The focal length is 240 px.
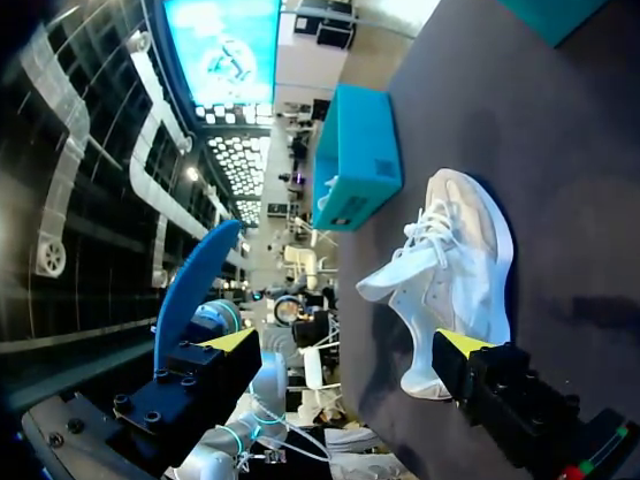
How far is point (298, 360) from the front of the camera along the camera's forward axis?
2.93 m

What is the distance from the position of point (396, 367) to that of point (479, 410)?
48.4 cm

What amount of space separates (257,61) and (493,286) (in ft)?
5.36

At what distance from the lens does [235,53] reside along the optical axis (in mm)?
1091

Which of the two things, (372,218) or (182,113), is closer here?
(372,218)

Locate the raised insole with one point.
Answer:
(193,286)

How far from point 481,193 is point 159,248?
6.83 metres

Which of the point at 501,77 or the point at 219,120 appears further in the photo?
the point at 219,120

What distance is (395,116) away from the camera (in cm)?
52.0

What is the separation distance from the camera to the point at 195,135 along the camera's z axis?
6.42 m

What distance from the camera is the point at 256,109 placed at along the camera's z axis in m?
6.03

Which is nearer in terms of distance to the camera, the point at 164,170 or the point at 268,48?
the point at 268,48

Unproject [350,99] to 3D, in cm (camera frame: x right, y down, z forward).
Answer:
(6.7, -34.8, 52.5)

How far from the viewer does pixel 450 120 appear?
32.0 centimetres

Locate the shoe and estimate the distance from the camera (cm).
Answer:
(452,251), 22.1 cm

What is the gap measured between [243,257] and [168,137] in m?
4.22

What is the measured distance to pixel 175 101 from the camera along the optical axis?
4730mm

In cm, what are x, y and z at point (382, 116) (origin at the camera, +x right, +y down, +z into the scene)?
(14.7, -30.6, 53.0)

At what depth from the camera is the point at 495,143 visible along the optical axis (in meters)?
0.23
